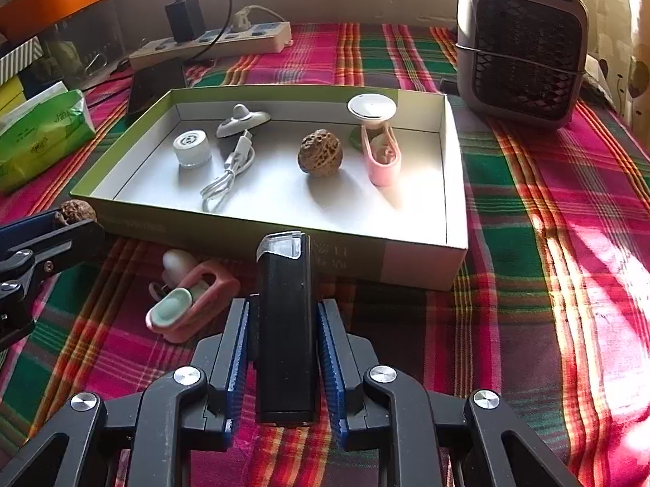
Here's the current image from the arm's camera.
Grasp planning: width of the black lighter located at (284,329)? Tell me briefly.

Around 1.9 centimeters across.

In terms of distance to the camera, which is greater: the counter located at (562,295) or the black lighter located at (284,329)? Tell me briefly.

Probably the counter.

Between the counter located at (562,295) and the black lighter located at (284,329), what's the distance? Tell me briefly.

Somewhere around 15.9 centimeters.

